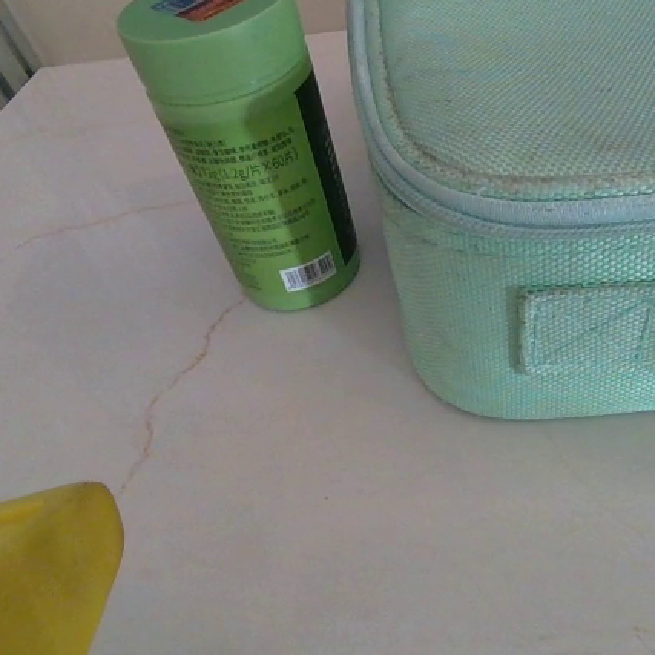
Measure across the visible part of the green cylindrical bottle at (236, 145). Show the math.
Actual size ≈ 4.6 cm
Edge pixels: (184, 170), (320, 107)
Apparent size = √((320 - 184)² + (170 - 107)²) = 150 px
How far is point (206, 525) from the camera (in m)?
0.175
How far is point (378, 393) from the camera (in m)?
0.198
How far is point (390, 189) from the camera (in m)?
0.139
